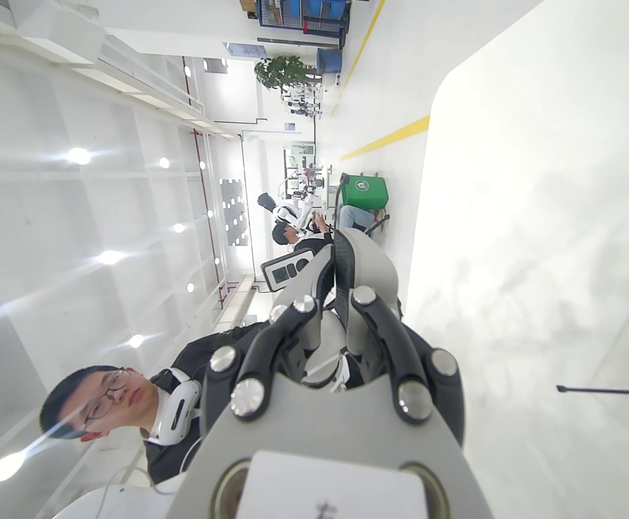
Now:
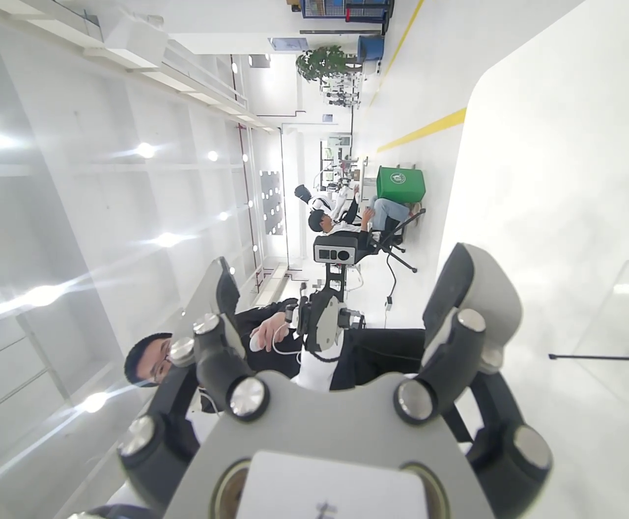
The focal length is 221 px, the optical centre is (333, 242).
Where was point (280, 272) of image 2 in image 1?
[246, 284]
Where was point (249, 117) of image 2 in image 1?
[205, 123]
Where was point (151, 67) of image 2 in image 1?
[83, 62]
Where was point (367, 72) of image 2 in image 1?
[327, 84]
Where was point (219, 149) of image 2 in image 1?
[172, 156]
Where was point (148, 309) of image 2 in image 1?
[84, 341]
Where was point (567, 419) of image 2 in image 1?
[585, 463]
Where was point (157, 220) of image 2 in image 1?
[94, 236]
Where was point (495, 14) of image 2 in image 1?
[443, 34]
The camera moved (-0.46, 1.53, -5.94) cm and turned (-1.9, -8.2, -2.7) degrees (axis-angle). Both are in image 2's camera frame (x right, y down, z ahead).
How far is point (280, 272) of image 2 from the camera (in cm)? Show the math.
In image 1: (246, 284)
Lens distortion: small
Without the rotation = (246, 284) rotated by (1.9, 8.2, 2.7) degrees = (280, 272)
Parallax in x = 280 - 280 = 0 px, too small to triangulate
Depth by eye ≈ 785.4 cm
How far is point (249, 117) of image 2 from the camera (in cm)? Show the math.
In image 1: (205, 123)
Lens distortion: small
Without the rotation = (205, 123) rotated by (1.9, 8.2, 2.7) degrees = (248, 117)
Parallax in x = 248 - 249 = -1 px, too small to triangulate
Depth by eye ≈ 668.6 cm
